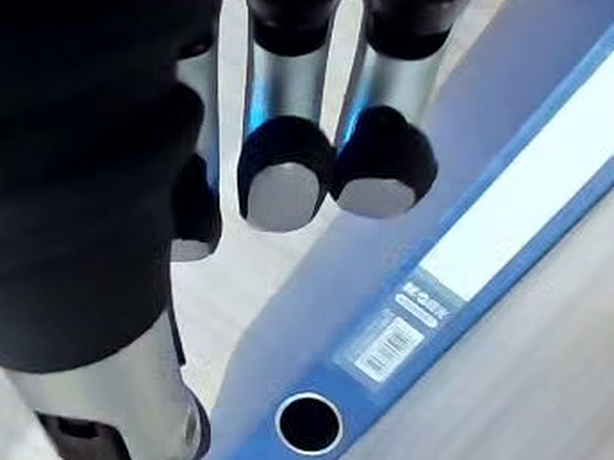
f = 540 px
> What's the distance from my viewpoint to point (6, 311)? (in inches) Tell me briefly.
In camera coordinates, point (6, 311) has a depth of 2.3 inches.
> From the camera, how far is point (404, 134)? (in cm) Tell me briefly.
The camera is separated from point (404, 134) by 13.4 centimetres.
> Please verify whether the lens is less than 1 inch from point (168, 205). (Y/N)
N
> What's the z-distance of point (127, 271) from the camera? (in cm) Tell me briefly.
The distance between the lens and point (127, 271) is 6.5 centimetres.
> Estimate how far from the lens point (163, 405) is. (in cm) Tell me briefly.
Point (163, 405) lies at roughly 8.4 centimetres from the camera.
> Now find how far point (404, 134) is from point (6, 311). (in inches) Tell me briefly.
A string stretched from point (6, 311) to point (404, 134) would measure 3.9 inches.
